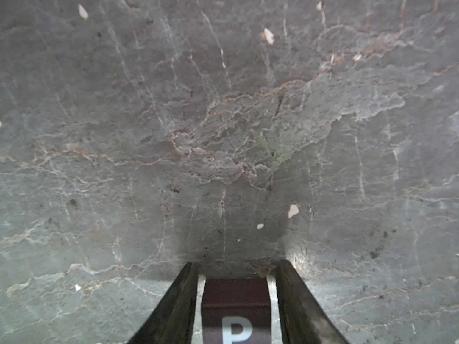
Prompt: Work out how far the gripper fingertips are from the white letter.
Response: 0.7 in

